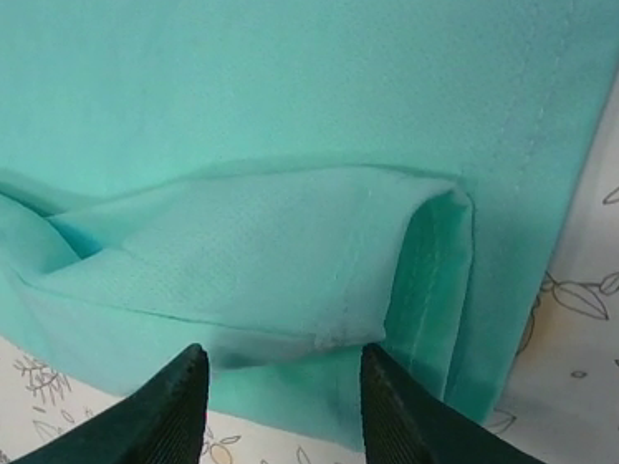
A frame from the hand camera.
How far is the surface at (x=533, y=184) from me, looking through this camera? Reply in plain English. Around 137 mm.
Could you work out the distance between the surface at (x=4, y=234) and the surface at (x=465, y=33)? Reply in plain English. Approximately 160 mm.
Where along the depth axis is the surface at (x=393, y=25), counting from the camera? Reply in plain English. 144 mm, roughly.
